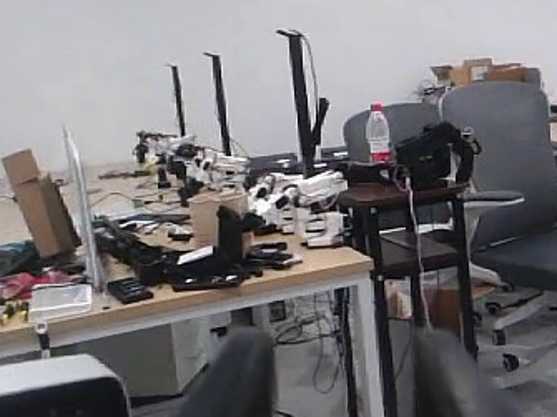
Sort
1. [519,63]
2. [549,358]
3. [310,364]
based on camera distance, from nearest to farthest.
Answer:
[549,358] < [310,364] < [519,63]

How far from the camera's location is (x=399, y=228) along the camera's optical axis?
227.5 cm

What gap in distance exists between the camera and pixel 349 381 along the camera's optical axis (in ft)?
7.95

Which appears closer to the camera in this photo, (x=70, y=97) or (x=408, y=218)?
(x=408, y=218)

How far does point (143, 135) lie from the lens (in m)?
3.98

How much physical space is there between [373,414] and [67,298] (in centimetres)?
75.3

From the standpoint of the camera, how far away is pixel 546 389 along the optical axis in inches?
108.48

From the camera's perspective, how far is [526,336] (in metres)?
3.13

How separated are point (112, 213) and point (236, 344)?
2794mm

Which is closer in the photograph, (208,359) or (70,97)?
(208,359)

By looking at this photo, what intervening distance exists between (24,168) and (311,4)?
2.71 metres

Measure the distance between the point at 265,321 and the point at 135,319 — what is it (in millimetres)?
1454

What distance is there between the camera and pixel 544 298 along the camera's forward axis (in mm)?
3105

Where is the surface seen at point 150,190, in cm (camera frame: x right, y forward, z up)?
(-52.5, 342.1, 7.7)

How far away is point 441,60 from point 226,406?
4831 millimetres

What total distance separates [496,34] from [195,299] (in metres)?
3.60

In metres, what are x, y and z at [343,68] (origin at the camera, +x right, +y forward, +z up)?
(0.372, 4.658, 0.805)

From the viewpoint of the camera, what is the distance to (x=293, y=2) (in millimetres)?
4530

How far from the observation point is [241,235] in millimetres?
1935

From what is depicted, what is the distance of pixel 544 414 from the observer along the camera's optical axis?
2584 mm

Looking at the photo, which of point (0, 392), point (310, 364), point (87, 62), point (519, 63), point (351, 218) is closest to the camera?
point (0, 392)

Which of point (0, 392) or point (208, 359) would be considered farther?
point (208, 359)

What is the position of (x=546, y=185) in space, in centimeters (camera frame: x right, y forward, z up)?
(90.0, 269.5, 7.7)
